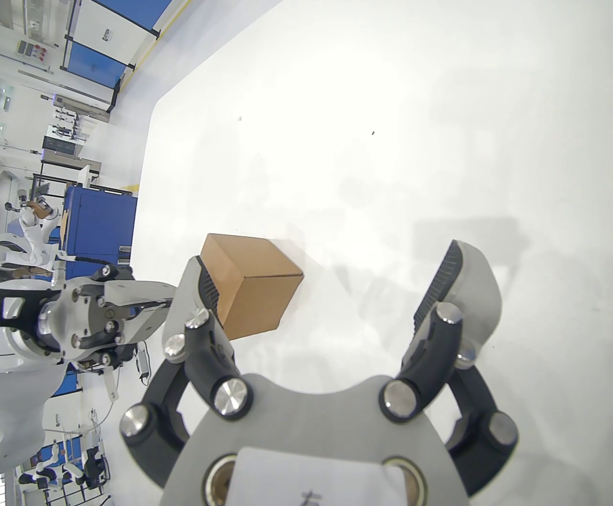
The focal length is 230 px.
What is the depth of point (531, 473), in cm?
13.5
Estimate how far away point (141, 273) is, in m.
0.59
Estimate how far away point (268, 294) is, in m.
0.23
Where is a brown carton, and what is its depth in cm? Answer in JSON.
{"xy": [256, 281], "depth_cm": 20.7}
